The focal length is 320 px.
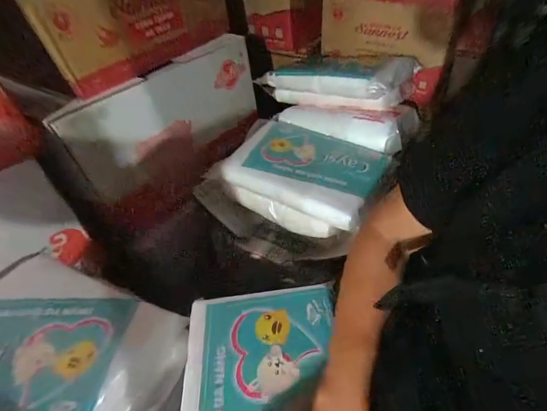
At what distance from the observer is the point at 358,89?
643 mm

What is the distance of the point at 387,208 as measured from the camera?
356 mm

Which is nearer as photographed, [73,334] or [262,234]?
[73,334]

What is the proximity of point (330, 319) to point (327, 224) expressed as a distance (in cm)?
20.4

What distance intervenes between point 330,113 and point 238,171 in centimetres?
27.0

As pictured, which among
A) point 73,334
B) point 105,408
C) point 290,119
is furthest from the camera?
point 290,119

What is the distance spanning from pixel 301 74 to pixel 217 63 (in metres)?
0.206

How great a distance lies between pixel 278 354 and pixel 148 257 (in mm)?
420

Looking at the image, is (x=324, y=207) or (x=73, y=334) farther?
(x=324, y=207)

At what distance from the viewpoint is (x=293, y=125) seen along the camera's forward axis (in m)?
0.732

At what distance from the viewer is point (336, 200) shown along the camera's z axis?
0.561 m

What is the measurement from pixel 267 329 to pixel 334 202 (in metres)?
0.249

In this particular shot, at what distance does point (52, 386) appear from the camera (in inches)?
15.89

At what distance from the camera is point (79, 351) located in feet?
1.417

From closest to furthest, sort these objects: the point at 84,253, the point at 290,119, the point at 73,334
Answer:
the point at 73,334, the point at 84,253, the point at 290,119

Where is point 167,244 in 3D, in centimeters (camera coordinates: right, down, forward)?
(-22.5, 8.4, 71.4)

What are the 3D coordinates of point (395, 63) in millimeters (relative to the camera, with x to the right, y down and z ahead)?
(264, -305, 653)

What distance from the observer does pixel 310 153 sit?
64.3 centimetres

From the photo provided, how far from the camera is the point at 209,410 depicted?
360 mm

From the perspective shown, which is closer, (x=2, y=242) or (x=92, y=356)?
(x=92, y=356)

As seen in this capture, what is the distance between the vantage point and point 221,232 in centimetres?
73.0

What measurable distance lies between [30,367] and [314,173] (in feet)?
1.616

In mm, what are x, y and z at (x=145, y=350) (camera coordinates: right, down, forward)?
(-171, 195, 450)
